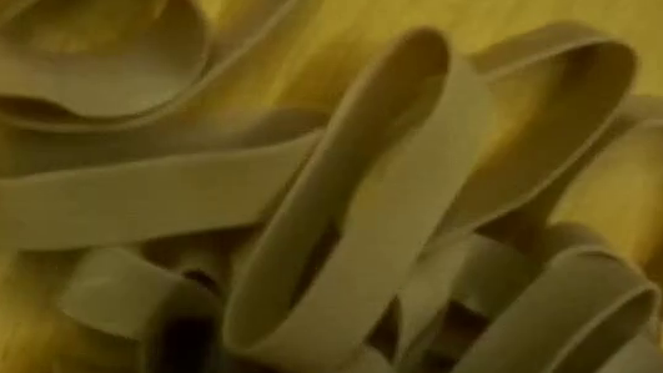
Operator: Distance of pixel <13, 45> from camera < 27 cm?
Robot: Yes.
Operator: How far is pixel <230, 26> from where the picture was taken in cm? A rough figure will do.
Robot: 14 cm.
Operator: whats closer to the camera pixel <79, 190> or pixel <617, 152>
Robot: Pixel <79, 190>.
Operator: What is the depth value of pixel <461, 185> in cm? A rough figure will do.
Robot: 14 cm.
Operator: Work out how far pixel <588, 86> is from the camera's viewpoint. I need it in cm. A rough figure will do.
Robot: 16 cm.
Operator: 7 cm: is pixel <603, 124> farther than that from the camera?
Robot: Yes.
